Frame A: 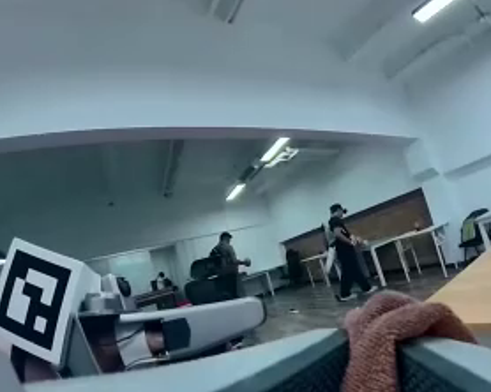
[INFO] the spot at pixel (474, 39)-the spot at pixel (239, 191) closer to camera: spot at pixel (474, 39)
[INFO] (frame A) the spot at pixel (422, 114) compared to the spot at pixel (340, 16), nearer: spot at pixel (340, 16)
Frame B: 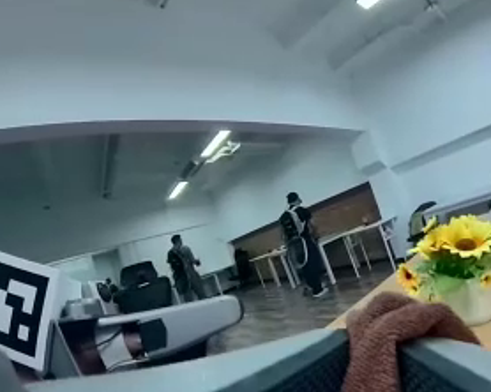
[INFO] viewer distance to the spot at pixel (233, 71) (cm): 266
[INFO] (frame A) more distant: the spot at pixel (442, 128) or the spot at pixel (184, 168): spot at pixel (184, 168)
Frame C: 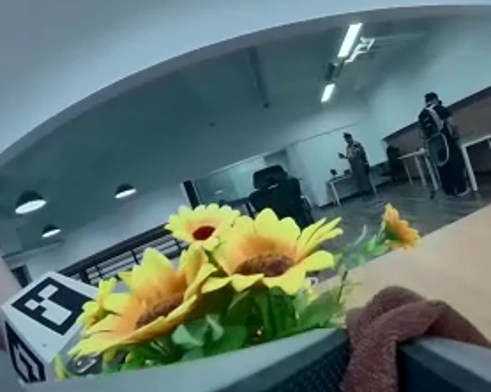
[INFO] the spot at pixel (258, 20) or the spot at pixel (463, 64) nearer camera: spot at pixel (258, 20)
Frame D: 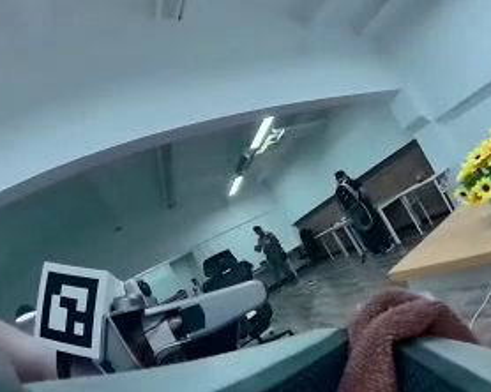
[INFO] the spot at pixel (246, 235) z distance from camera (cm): 568
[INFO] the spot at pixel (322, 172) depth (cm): 543
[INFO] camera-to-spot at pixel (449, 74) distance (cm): 258
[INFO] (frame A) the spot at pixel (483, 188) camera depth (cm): 261
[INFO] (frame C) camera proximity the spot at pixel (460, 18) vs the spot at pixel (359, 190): spot at pixel (460, 18)
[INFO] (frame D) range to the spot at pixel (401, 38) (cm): 301
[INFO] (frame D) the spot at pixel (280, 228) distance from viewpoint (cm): 553
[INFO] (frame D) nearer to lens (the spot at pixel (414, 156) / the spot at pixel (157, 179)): spot at pixel (414, 156)
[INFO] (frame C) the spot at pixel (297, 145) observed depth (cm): 469
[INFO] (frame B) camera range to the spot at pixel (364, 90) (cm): 358
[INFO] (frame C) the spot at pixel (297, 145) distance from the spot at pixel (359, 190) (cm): 136
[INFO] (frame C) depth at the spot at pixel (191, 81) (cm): 493
